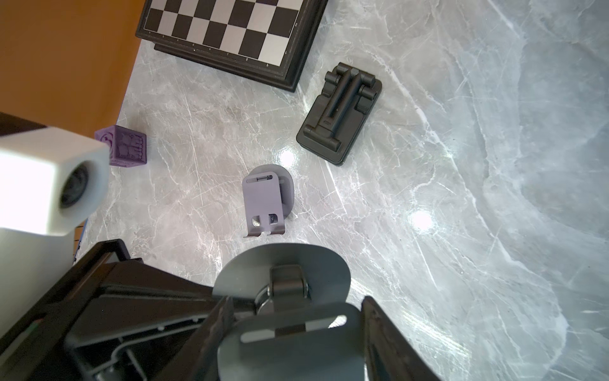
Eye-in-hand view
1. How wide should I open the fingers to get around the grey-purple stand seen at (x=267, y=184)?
around 7.2 centimeters
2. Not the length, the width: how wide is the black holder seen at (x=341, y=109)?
around 7.0 centimeters
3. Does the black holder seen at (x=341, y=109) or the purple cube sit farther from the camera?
the purple cube
